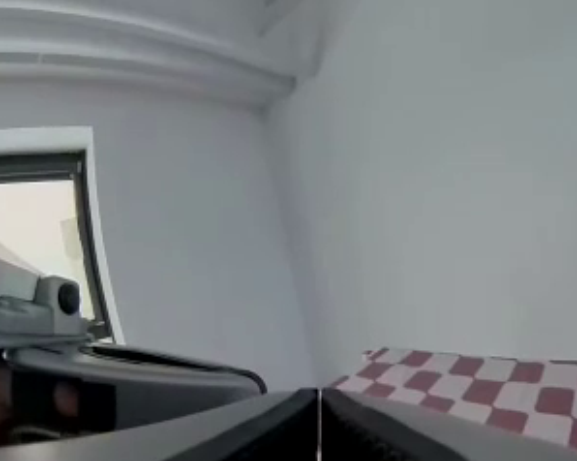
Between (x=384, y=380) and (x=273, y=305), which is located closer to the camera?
(x=384, y=380)

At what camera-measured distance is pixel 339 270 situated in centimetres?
154.8

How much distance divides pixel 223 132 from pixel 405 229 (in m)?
1.143

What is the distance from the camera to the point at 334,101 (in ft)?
4.712

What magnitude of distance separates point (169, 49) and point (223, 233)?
3.040 feet

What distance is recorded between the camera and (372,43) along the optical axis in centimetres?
122.4

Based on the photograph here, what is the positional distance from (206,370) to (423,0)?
1519mm

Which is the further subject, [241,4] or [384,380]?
[241,4]

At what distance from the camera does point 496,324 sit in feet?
3.171

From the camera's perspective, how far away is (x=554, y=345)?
792 millimetres

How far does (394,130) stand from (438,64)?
1.113ft

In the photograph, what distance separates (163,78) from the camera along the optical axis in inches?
52.08

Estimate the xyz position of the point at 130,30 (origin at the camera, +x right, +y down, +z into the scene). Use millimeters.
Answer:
(-642, -797, 986)

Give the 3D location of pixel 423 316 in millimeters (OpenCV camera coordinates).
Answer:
(612, 395, 1213)

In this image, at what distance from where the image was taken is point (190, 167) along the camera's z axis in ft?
4.870

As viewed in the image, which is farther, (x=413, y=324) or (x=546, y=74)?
(x=413, y=324)

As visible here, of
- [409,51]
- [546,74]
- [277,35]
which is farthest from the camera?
[277,35]

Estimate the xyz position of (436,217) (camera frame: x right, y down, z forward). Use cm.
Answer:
(61.6, -5.7, 112.4)

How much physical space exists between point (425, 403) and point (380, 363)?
226mm

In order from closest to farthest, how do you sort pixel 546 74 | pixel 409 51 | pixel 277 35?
pixel 546 74
pixel 409 51
pixel 277 35

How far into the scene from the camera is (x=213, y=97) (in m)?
1.616

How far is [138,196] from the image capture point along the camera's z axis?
1.284 m

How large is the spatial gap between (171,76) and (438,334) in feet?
5.790
